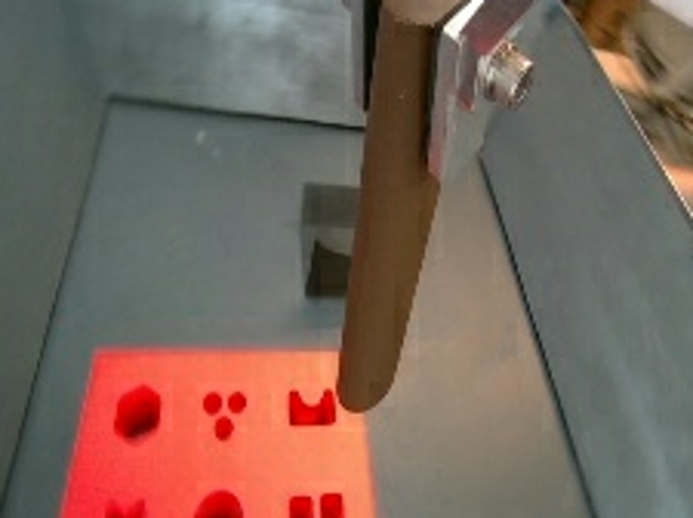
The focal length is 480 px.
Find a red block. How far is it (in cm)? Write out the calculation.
Pixel: (192, 479)
Endpoints: (72, 477), (368, 477)
Size in pixels = 368 - 72 = 296 px
Actual size ~ 22.5 cm
Depth = focal length * actual size / size in pixels = 480 * 22.5 / 296 = 36.5 cm
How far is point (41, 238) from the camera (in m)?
0.478
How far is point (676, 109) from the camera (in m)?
2.215
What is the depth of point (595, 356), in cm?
55.9
